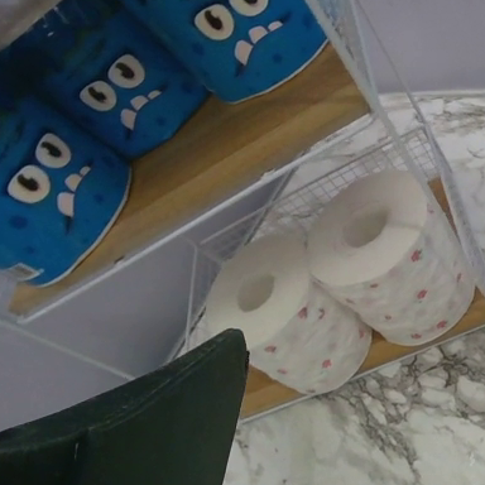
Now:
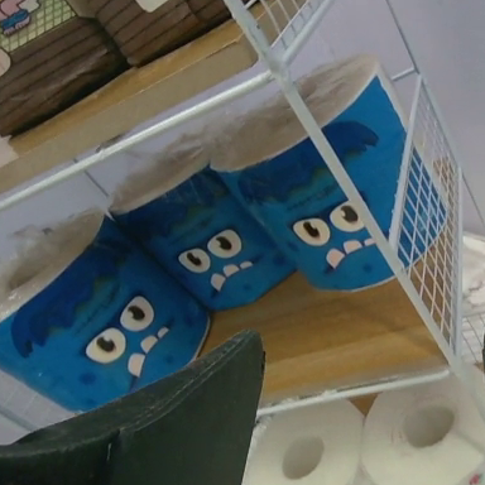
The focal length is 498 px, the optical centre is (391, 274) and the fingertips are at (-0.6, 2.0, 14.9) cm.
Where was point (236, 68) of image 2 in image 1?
out of view
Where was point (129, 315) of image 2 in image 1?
[44, 151]
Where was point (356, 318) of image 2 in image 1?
[277, 108]
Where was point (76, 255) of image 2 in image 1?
out of view
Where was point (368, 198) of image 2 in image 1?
out of view
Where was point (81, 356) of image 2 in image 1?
[4, 196]
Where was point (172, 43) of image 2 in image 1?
out of view
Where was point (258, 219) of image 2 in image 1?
[156, 30]
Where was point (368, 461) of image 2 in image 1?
[318, 272]
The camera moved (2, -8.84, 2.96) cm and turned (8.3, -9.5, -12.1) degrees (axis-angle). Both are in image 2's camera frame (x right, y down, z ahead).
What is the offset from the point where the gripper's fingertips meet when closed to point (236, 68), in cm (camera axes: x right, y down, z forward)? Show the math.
Same point in image 1: out of view, so can't triangulate
Depth ≈ 15.1 cm
Right of the camera = (x - centre x) * depth / focal length = (236 - 391) * 15.1 / 498 = -4.7 cm
Down from the camera = (y - centre y) * depth / focal length = (68 - 274) * 15.1 / 498 = -6.2 cm
From the fingertips = (right, down, depth) - fingertips = (-4.7, -6.2, 15.1) - (-0.6, 2.0, 14.9) = (-4.1, -8.2, 0.2) cm
Would the fingertips close on that exact spot? no
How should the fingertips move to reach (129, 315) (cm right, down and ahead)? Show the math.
Same point in image 1: (44, 151)
Lens distortion: small
Without the rotation = (44, 151) rotated by (-8.3, 9.5, 12.1) degrees = (184, 179)
Shift in y = 179 - 315 = -136 px
Pixels from centre = 179 - 274 = -95 px
Depth = (focal length * move down - pixels from centre * move ahead) / shift = (498 * (-8.84) - (-95) * 2.96) / (-136) = (-4402.32 - (-281.2)) / (-136) = -4121.12 / (-136) = 30.3 cm
Right of the camera ≈ -16.1 cm
Down from the camera ≈ 2.5 cm
From the fingertips = (right, down, depth) - fingertips = (-16.1, 2.5, 30.3) - (-0.6, 2.0, 14.9) = (-15.5, 0.5, 15.4) cm
Would the fingertips close on that exact spot? no
